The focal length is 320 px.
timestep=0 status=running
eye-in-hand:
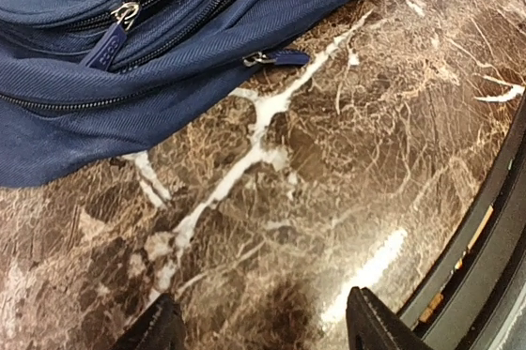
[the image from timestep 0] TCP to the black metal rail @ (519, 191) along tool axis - 5.7 cm.
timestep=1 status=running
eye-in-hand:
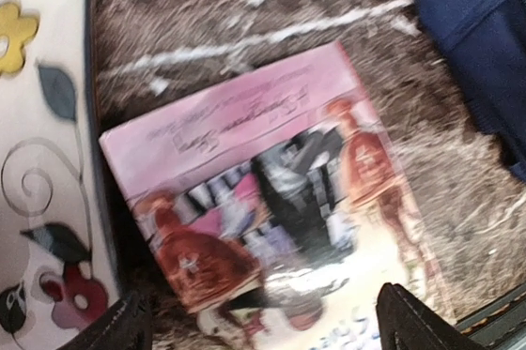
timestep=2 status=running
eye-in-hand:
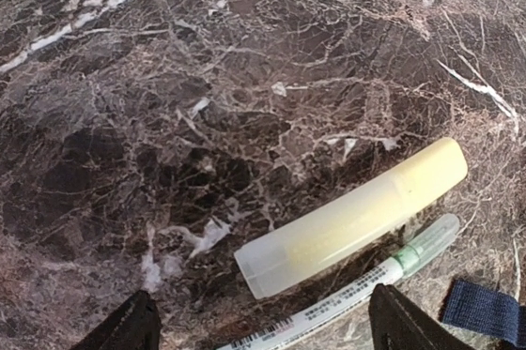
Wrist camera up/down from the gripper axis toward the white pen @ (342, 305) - Down.
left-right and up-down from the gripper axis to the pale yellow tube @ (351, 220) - Right by 3.4 cm and up by 0.7 cm.
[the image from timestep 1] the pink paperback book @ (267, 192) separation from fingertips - 5.8 cm.
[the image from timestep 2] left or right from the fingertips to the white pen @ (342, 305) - Right.
